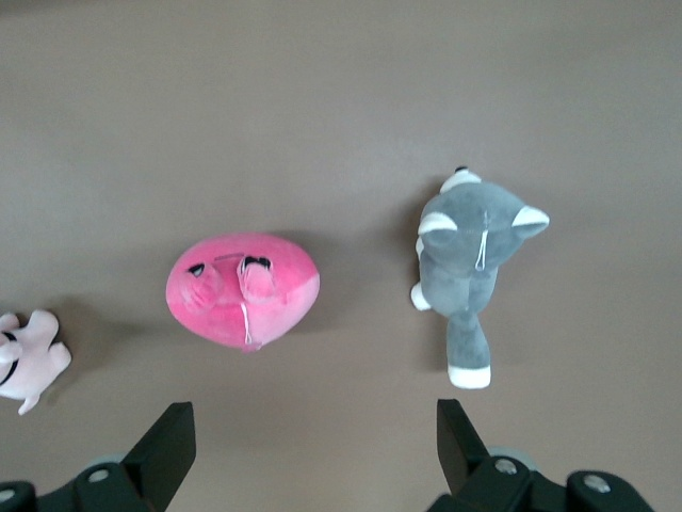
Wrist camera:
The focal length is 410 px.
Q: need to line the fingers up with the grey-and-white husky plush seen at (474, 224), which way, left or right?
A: right
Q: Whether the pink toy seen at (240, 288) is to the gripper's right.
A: No.
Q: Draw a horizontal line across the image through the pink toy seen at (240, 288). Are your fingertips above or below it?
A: Below.
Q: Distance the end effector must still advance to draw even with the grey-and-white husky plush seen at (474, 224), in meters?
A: 0.283
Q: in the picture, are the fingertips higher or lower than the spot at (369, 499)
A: Higher.
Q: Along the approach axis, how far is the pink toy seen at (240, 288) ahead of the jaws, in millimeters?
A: 282
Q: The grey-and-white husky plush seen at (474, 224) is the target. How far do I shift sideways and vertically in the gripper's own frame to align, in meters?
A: right by 0.153 / up by 0.063
